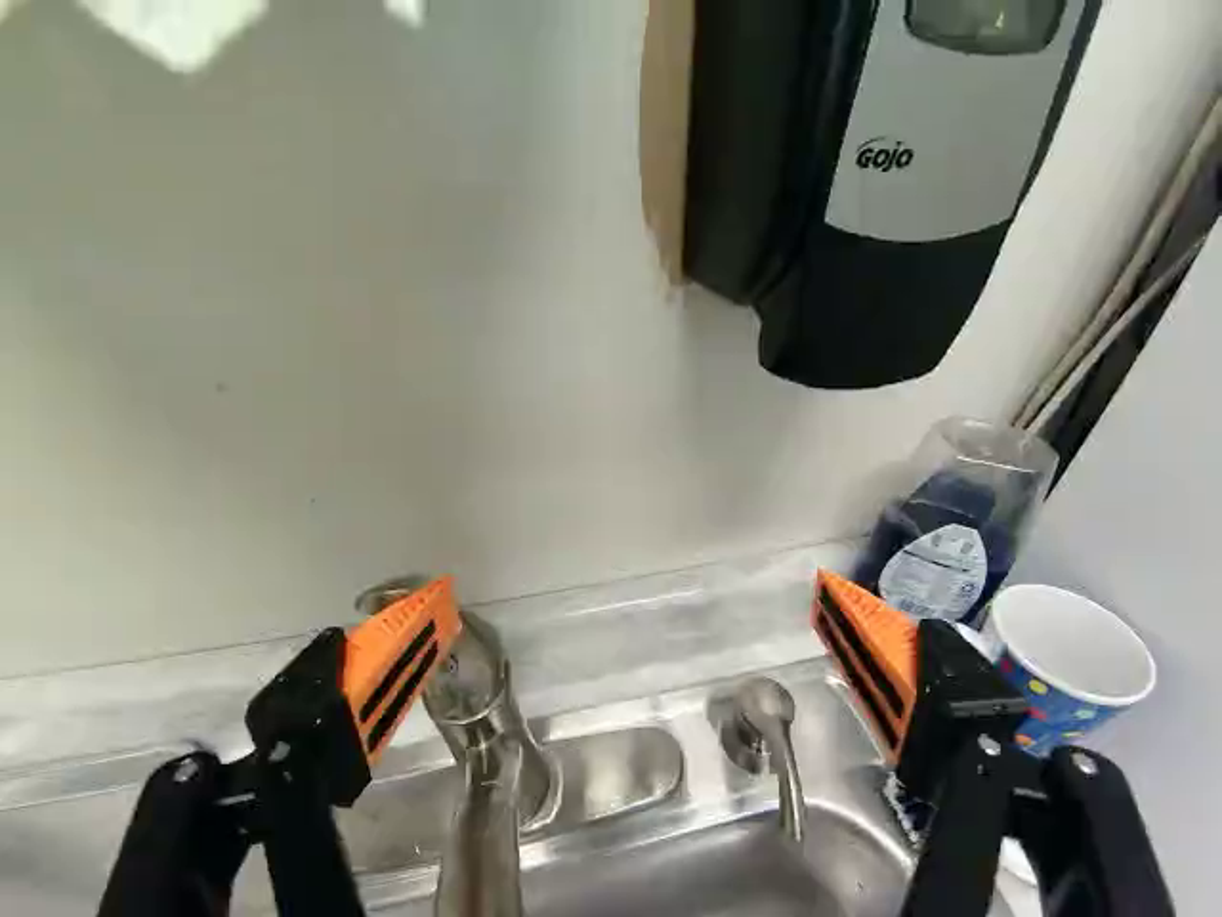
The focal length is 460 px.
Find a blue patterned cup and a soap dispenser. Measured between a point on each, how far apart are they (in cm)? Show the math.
Blue patterned cup: pixel (1079, 660), depth ~ 27.6 cm
Soap dispenser: pixel (917, 211), depth ~ 15.5 cm
Offset in the image plane ~ 27.3 cm
Depth offset = 27.6 - 15.5 = 12.1 cm
Straight-line distance = sqrt(offset in the image plane**2 + depth offset**2) = sqrt(27.3**2 + 12.1**2) = 29.9 cm
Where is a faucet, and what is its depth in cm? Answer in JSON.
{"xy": [487, 767], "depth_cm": 23.4}
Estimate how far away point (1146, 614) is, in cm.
27.8
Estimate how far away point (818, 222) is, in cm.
15.6
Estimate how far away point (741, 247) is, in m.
0.189
